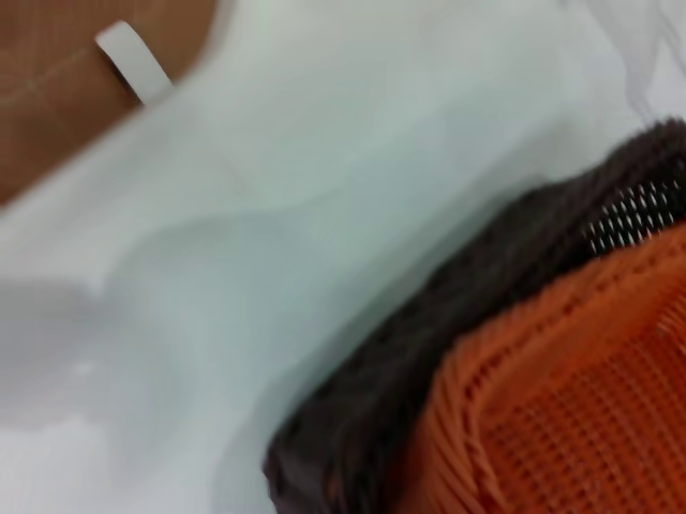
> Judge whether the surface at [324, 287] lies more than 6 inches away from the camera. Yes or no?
yes
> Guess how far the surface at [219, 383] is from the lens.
Maybe 10.9 inches.
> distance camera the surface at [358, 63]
Somewhere near 12.5 inches.
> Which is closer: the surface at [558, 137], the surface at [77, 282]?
Pretty sure it's the surface at [77, 282].
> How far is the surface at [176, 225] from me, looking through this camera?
It's 10.3 inches away.
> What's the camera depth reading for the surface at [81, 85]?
9.3 inches, roughly.
